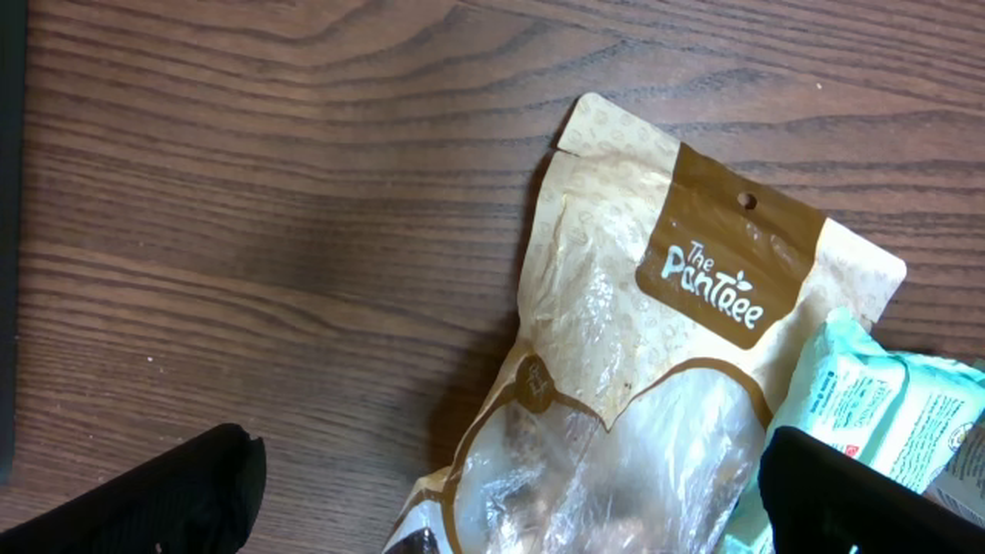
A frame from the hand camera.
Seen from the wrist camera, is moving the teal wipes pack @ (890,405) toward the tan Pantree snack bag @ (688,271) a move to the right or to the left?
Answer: left
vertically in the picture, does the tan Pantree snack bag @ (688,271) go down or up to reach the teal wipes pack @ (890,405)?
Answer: down
